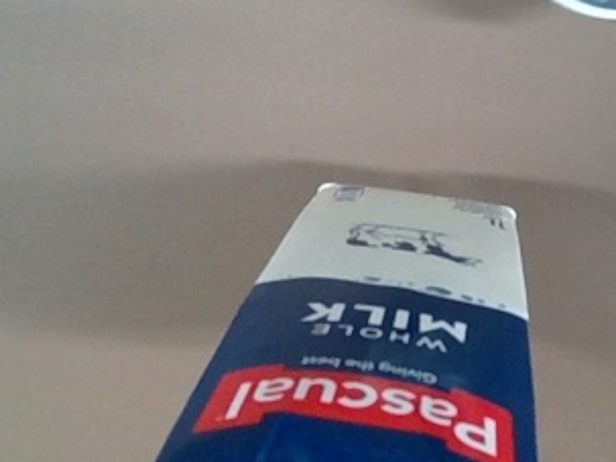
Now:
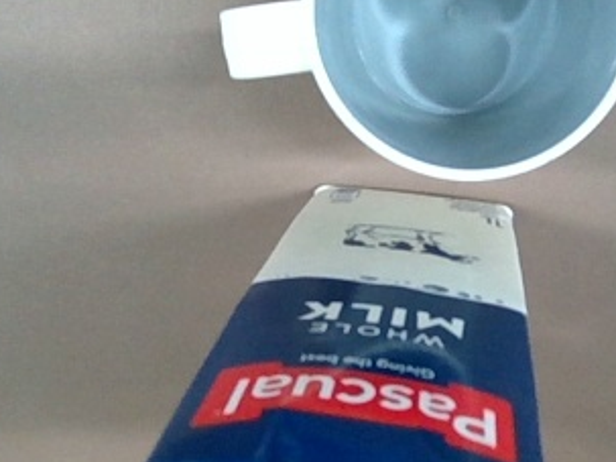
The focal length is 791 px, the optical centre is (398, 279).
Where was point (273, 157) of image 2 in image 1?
[412, 18]
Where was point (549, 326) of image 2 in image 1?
out of view
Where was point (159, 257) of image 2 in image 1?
[306, 107]
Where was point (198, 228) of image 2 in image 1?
[342, 82]
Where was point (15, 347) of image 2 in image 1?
[175, 185]
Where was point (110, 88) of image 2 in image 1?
out of view
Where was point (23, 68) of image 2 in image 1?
out of view
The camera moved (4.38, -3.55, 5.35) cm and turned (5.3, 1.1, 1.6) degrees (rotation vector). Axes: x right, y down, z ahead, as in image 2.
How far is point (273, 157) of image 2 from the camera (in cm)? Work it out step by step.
Same point in image 1: (412, 18)
Lens distortion: small
Without the rotation = (412, 18) rotated by (-5.3, -1.1, -1.6) degrees = (391, 97)
Disparity in x = 391 - 273 = 118 px
Pixels from centre = 391 - 398 = -7 px
Depth = (focal length · move right - pixels from centre · move ahead) / disparity = (791 · 4.38 - (-7) · 5.35) / 118 = (3464.58 - (-37.45)) / 118 = 3502.03 / 118 = 29.7 cm
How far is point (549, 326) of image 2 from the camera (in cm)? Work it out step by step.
Same point in image 1: out of view, so can't triangulate
Depth by eye ≈ 31.9 cm
